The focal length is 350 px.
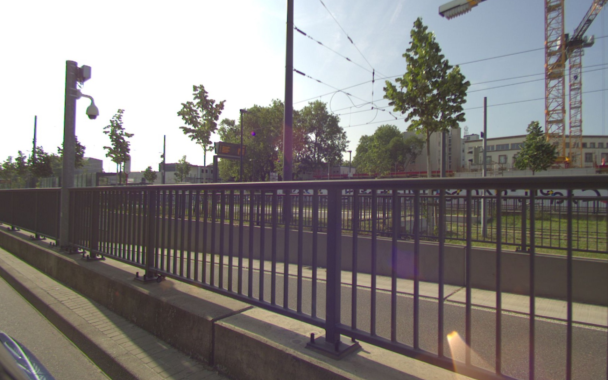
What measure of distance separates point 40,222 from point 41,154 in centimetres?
3649

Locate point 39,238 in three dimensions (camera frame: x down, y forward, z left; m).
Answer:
(0.94, 6.93, 5.25)

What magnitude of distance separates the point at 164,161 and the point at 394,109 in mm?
47238

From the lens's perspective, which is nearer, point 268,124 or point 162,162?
point 162,162

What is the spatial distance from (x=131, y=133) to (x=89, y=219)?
19.9m

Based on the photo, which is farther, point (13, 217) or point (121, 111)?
point (121, 111)

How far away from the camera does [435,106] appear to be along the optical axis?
8.54 m

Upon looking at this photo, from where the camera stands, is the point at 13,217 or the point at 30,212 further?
the point at 13,217

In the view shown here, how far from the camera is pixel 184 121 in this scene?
621 inches

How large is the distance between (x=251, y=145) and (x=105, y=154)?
3630 cm

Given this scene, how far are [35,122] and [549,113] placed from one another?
191 ft

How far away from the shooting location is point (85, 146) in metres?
29.4

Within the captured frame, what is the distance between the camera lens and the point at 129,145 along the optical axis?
76.2 feet

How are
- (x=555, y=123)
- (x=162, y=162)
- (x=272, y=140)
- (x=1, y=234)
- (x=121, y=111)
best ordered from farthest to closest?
(x=272, y=140), (x=162, y=162), (x=555, y=123), (x=121, y=111), (x=1, y=234)

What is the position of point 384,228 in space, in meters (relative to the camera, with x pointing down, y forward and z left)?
(1.03, 9.63, -2.21)

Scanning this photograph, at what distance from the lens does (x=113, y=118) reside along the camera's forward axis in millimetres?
22114

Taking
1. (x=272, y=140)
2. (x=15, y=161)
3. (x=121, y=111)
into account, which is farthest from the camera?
(x=272, y=140)

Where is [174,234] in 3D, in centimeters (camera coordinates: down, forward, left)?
(178, 1422, 526)

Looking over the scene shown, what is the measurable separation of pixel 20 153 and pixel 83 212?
4861cm

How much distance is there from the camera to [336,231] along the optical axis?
31.5 feet

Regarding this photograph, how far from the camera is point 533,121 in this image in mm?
20621

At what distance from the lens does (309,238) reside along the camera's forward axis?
9347mm

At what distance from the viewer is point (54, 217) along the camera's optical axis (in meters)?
6.01
